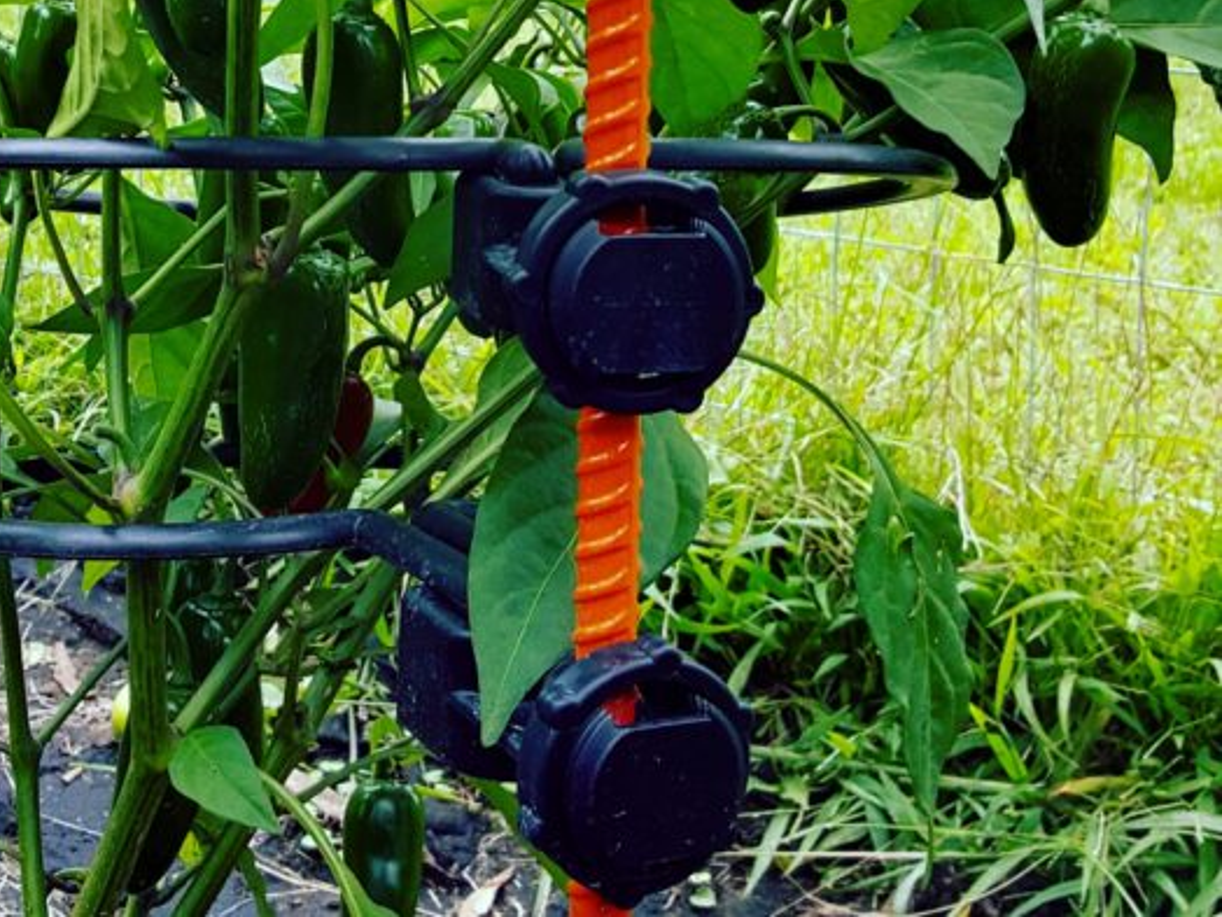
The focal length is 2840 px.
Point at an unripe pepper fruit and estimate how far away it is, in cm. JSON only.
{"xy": [1076, 120], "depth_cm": 73.9}
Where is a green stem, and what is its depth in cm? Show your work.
Position in the image: (12, 621)
Opposite edges: (19, 215), (33, 915)
Size in the image = sqrt((33 - 19)**2 + (915 - 215)**2) = 700 px
True size ~ 19.0 cm
Depth = focal length * true size / size in the image = 2840 * 19.0 / 700 = 77.1 cm
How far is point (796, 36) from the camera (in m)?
0.787
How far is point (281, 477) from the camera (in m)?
0.749
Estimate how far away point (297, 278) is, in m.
0.718
